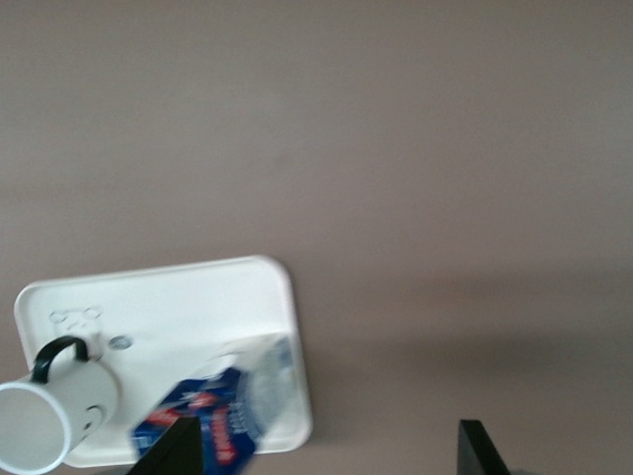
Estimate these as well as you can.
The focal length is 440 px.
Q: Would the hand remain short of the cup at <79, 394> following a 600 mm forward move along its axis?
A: no
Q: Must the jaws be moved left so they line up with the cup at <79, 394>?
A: yes
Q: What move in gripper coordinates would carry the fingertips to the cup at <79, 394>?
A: left by 277 mm, down by 97 mm and forward by 270 mm
